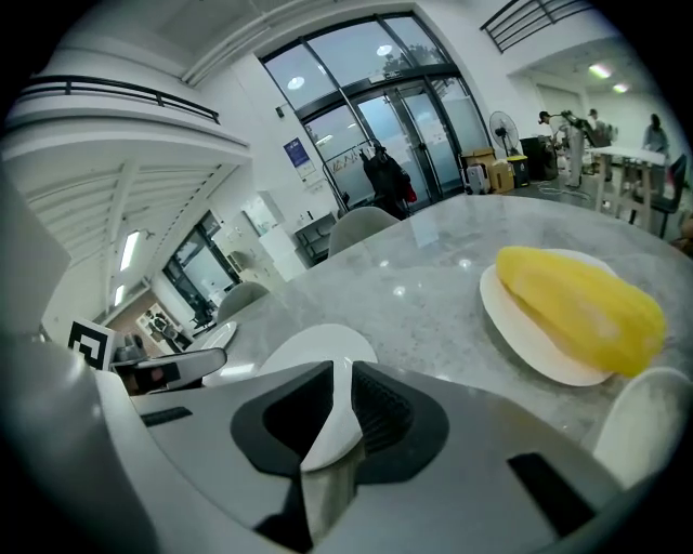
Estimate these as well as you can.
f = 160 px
Measured in 3D, the distance from point [364, 179] to point [454, 290] is 3.12 m.
Relative to the camera, point [364, 179] sits at a depth of 2.64 m.
Between point [449, 229] and point [454, 290], the lens is nearest to point [454, 290].
From where the picture was taken, point [248, 261] is about 2.82 m away.
Point [244, 169] lies at roughly 2.41 m from the camera.
In the depth comparison of point [212, 232] and point [407, 247], the closer one is point [407, 247].
